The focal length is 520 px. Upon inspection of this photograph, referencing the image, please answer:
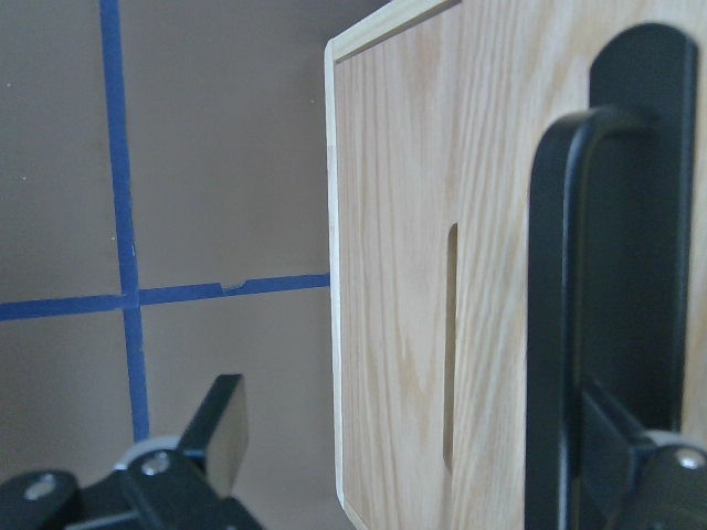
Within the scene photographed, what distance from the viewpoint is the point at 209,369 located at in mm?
342

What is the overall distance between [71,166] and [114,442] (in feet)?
0.559

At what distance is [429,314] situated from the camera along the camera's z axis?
0.254m

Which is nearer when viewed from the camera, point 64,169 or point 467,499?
point 467,499

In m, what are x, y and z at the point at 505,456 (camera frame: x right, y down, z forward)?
(0.059, 0.080, 0.213)

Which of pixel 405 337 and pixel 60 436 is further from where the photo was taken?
pixel 60 436

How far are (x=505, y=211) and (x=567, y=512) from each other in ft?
0.357

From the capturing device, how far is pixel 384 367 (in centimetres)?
30.2

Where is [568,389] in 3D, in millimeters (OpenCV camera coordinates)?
(53, 32, 132)

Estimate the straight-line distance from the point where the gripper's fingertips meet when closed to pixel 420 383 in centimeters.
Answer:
11.2

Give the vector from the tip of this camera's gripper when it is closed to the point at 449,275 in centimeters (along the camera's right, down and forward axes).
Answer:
(2.8, -3.3, 7.8)

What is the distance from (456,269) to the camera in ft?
0.759

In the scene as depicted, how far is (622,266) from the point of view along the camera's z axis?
0.145 metres

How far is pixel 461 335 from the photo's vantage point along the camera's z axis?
0.233 m

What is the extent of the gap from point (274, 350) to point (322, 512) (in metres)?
0.139

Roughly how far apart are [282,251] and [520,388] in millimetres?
198

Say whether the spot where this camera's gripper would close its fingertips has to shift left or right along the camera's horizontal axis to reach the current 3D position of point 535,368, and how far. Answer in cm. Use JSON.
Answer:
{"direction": "right", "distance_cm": 3.5}

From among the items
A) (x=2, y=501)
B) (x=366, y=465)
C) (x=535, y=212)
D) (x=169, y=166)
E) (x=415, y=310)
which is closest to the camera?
(x=2, y=501)

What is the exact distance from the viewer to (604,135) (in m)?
0.132

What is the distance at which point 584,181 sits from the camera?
12.7 centimetres

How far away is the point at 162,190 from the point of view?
313 mm

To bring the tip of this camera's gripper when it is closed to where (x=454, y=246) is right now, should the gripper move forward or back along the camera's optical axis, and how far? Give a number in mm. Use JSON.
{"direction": "forward", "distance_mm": 72}

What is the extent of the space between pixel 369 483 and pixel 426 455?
8.5cm

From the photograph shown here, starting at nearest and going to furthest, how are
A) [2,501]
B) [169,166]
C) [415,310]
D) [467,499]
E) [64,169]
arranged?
[2,501] < [467,499] < [415,310] < [64,169] < [169,166]

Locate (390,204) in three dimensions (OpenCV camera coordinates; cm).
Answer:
(1.5, -3.2, 28.1)

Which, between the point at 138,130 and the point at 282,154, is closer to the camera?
the point at 138,130
